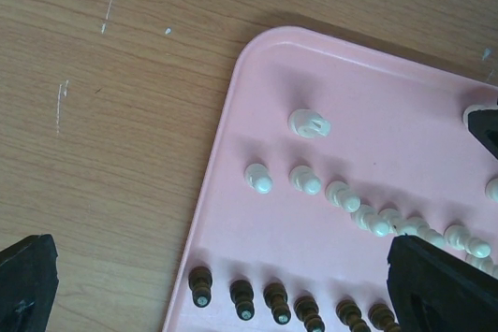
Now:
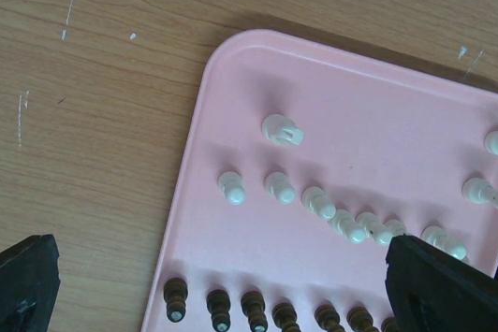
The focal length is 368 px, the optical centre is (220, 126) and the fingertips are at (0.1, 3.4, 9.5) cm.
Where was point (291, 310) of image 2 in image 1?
[313, 303]
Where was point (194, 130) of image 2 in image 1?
[223, 122]
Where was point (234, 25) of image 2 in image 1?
[264, 23]
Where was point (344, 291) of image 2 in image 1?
[366, 287]
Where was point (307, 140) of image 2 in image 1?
[333, 133]
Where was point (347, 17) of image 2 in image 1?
[373, 17]
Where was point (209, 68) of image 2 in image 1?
[239, 63]
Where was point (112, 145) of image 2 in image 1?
[144, 134]
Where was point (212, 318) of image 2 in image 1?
[237, 306]
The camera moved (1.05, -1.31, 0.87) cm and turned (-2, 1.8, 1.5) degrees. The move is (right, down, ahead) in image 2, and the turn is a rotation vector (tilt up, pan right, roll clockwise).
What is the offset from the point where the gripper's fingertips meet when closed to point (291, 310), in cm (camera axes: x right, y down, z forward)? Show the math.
In image 1: (313, 303)
Lens distortion: small
Without the rotation = (313, 303) rotated by (2, -1.8, -1.5) degrees = (304, 284)
Shift in y = 284 - 310 = -26 px
Pixels from centre = 284 - 126 = 158 px
Depth = (focal length * move down - pixels from centre * move ahead) / shift = (368 * (-1.31) - 158 * 0.87) / (-26) = (-482.08 - 137.46) / (-26) = -619.54 / (-26) = 23.8 cm
Right of the camera: about 4.7 cm
Down from the camera: about 12.1 cm
Offset = (right, down, depth) - fingertips = (4.7, 12.1, 23.8) - (0.1, 3.4, 9.5) = (4.6, 8.7, 14.3) cm
Between the fingers? no
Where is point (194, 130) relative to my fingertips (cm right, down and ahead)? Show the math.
In image 1: (223, 122)
Lens distortion: small
Without the rotation = (223, 122) rotated by (2, -1.8, -1.5) degrees = (211, 109)
Shift in y = 109 - 130 = -21 px
Pixels from centre = 109 - 126 = -17 px
Depth = (focal length * move down - pixels from centre * move ahead) / shift = (368 * (-1.31) - (-17) * 0.87) / (-21) = (-482.08 - (-14.79)) / (-21) = -467.29 / (-21) = 22.3 cm
Right of the camera = (x - centre x) * depth / focal length = (194 - 220) * 22.3 / 368 = -1.6 cm
Down from the camera = (y - centre y) * depth / focal length = (130 - 126) * 22.3 / 368 = 0.2 cm
Offset = (right, down, depth) - fingertips = (-1.6, 0.2, 22.3) - (0.1, 3.4, 9.5) = (-1.7, -3.2, 12.8) cm
Between the fingers? no
